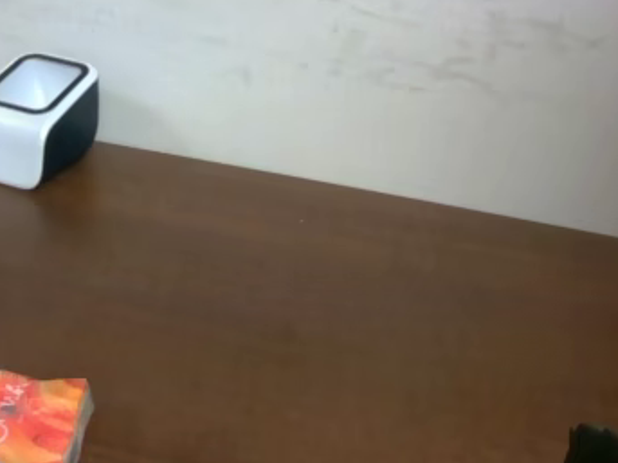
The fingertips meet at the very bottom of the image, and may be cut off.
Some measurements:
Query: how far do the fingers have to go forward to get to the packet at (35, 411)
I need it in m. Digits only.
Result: 0.144
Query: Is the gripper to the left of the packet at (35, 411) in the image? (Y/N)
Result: N.
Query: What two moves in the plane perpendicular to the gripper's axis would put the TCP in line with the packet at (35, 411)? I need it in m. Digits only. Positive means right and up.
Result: -0.107, -0.117
